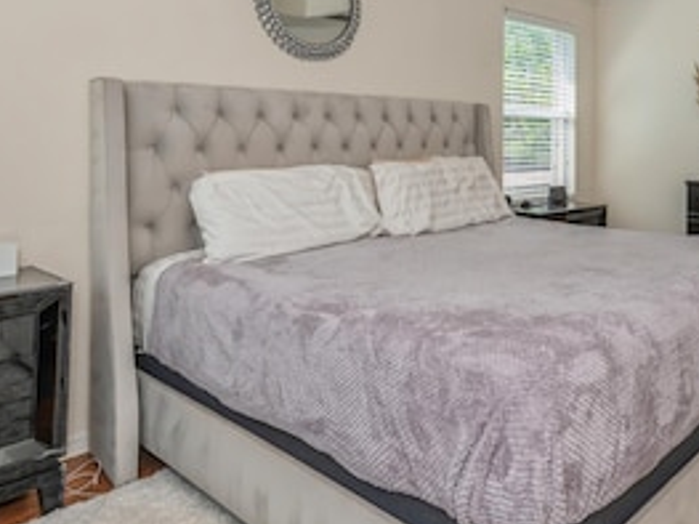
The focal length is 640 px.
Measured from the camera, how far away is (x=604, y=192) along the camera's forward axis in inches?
200

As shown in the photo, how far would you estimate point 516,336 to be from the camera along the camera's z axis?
5.09 feet

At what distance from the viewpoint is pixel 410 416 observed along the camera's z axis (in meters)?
1.58

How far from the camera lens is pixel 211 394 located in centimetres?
247

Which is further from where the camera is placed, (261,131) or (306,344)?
(261,131)

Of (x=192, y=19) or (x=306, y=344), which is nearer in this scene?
(x=306, y=344)

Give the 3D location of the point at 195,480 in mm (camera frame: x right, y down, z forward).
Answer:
(-464, 728, 2569)

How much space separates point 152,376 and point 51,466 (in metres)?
0.40

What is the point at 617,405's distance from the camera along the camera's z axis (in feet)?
4.67

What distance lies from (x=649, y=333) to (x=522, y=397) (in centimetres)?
47

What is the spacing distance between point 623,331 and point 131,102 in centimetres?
226

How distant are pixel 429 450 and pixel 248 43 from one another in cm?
240

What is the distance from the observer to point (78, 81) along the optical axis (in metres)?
2.91

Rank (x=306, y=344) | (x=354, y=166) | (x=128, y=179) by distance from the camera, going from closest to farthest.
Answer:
(x=306, y=344) → (x=128, y=179) → (x=354, y=166)

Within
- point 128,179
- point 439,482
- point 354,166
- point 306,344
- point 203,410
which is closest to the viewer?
point 439,482

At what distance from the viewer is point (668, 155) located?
4.51m

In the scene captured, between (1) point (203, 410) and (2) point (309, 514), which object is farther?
(1) point (203, 410)

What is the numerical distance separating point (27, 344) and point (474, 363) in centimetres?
162

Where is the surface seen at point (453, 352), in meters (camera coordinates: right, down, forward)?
(0.26, 0.21, 1.54)

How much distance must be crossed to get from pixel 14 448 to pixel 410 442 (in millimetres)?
1521

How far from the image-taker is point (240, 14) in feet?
10.6

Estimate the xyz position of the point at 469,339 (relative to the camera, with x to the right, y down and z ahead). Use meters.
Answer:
(0.31, 0.18, 1.57)

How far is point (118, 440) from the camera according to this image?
9.26ft
